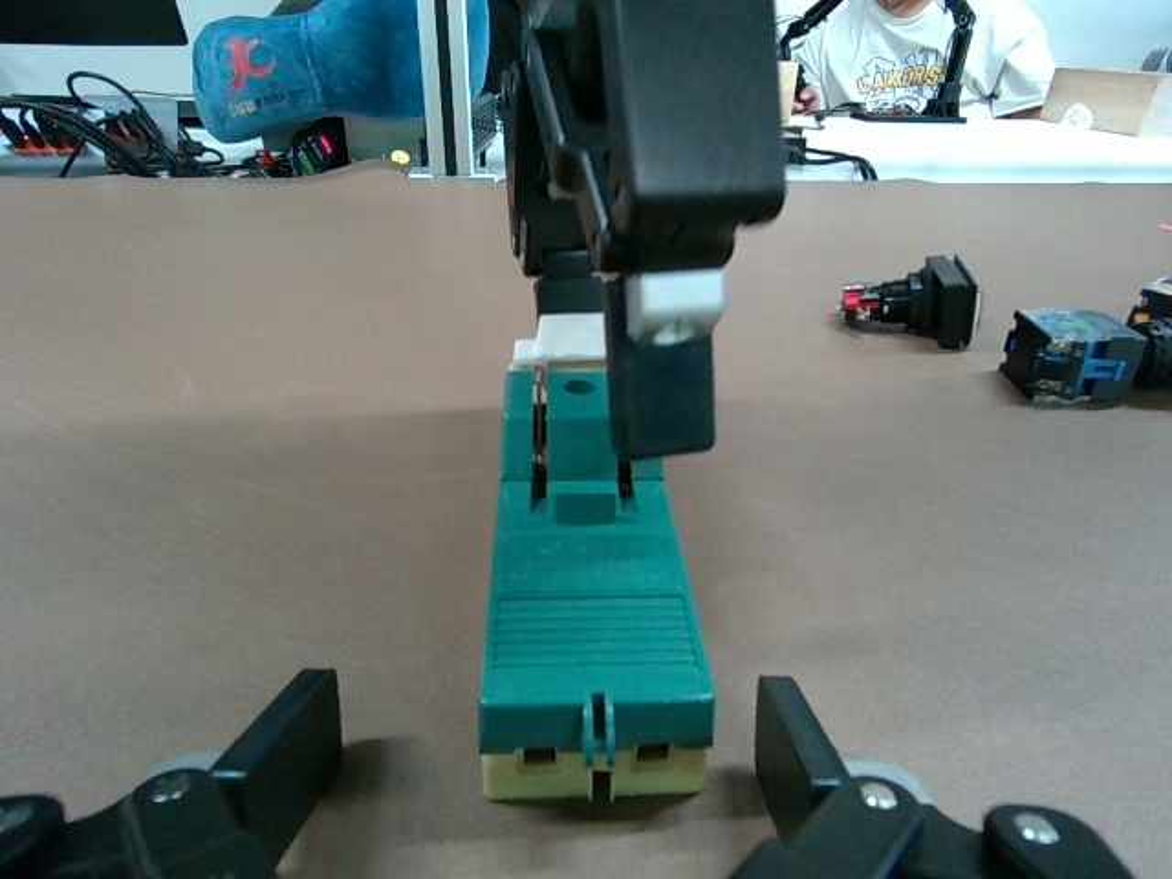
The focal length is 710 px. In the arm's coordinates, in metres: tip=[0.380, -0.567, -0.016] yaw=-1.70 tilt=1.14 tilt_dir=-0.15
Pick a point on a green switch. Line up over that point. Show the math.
Green switch: at (590, 621)
Where the gripper would land: (547, 715)
Error right in the picture ~ 0.010 m
Error up in the picture ~ -0.006 m (as if seen from straight overhead; perspective puts the point's pixel above the landing spot)
Picture right, in the arm's axes = (cos(yaw), sin(yaw)) = (cos(-1.70), sin(-1.70)) = (-0.129, -0.992)
Picture up, in the arm's axes = (-sin(yaw), cos(yaw)) = (0.992, -0.129)
Move = error right * picture right + error up * picture up = 0.010 * (-0.129, -0.992) + (-0.006) * (0.992, -0.129) = (-0.007, -0.009) m
Target = tip + move = (0.380, -0.567) + (-0.007, -0.009) = (0.373, -0.576) m
Length of the move = sqrt((-0.007)**2 + (-0.009)**2) = 0.011 m
Already lined up (within 0.02 m)? 0.011 < 0.02, so yes
